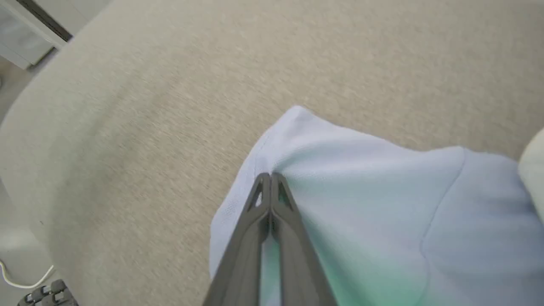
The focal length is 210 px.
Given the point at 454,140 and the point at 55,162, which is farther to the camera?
the point at 55,162

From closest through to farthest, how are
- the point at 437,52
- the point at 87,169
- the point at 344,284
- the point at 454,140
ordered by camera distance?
the point at 344,284
the point at 454,140
the point at 437,52
the point at 87,169

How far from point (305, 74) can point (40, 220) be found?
27.1cm

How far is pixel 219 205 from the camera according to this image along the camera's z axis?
0.460 feet

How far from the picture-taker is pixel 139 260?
14.3 centimetres

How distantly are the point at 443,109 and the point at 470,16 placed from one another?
0.111 metres

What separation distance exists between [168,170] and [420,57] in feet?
0.693

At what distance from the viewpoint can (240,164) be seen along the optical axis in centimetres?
14.6

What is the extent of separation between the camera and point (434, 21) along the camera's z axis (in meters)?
0.172

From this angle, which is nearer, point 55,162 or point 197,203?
point 197,203

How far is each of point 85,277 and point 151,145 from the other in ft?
0.361

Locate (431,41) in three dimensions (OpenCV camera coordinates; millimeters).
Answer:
(129, -89, 163)

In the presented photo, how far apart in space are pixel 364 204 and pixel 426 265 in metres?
0.042

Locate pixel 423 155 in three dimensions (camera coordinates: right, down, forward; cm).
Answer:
(8.8, 0.2, 12.0)

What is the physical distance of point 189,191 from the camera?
0.489 ft

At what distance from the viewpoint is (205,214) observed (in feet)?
0.462

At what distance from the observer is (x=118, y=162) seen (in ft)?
0.571

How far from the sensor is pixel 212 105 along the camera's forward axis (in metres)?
0.170

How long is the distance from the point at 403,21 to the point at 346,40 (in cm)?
5.5

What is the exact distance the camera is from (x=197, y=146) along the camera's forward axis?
0.159m

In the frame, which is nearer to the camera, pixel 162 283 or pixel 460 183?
pixel 460 183

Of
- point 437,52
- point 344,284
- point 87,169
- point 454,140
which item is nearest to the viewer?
point 344,284

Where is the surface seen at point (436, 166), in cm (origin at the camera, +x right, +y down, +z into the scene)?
(9.3, 0.8, 11.6)
